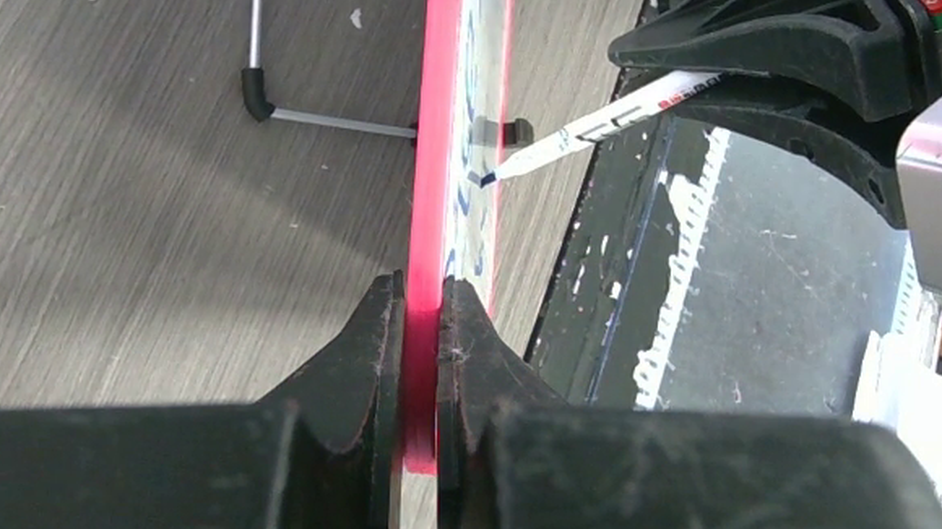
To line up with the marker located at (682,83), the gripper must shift right.
